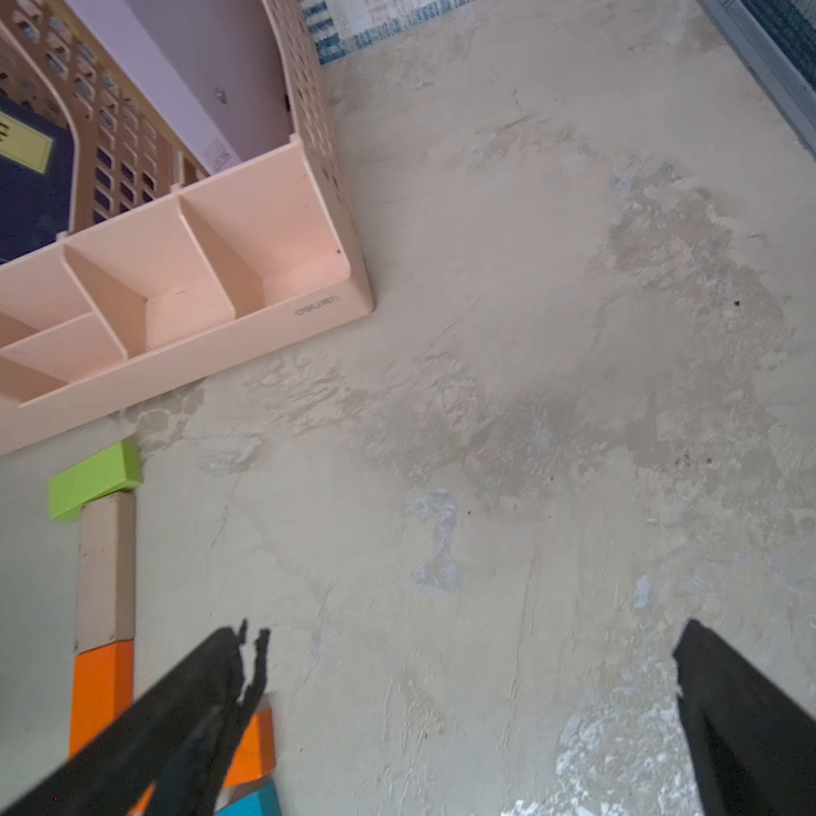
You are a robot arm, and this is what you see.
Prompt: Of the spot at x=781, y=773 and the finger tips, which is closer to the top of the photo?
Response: the finger tips

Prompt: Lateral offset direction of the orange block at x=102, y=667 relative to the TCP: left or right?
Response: left

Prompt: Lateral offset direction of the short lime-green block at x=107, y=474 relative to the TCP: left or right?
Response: left

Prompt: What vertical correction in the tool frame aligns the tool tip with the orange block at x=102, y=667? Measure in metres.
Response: down: 0.170

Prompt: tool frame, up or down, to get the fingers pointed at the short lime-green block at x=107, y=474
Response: down

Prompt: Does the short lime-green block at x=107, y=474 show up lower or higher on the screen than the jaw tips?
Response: higher

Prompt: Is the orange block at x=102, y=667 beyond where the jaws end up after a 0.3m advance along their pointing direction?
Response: no

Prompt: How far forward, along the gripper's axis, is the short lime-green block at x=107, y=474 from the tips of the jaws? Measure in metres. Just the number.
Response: 0.202

